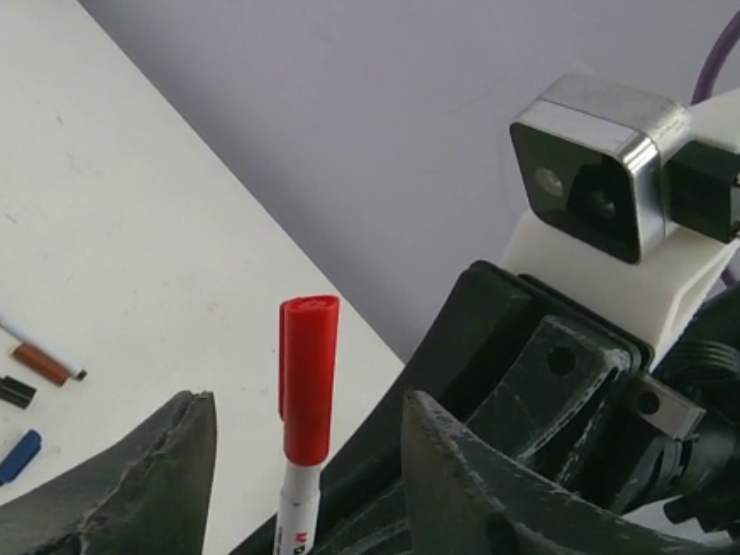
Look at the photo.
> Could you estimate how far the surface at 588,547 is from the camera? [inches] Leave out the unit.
2.6
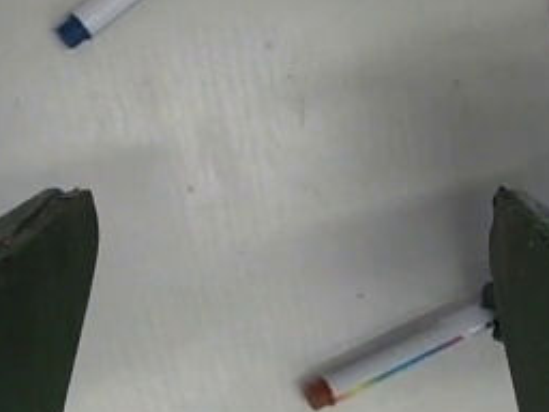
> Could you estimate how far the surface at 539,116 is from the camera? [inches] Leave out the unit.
13.2
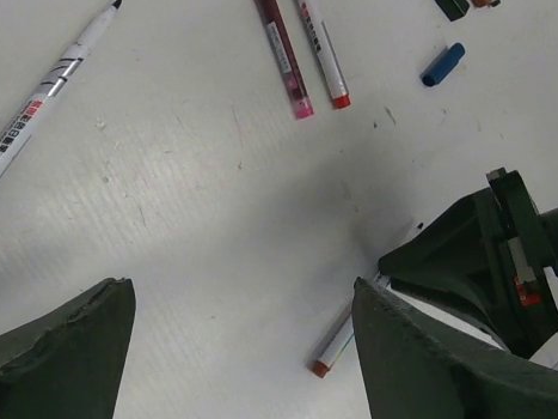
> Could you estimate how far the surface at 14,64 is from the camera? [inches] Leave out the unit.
8.4
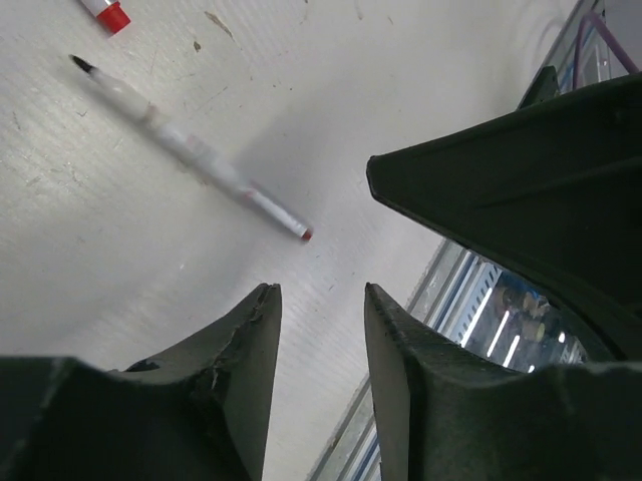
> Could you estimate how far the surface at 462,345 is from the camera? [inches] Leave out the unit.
15.6
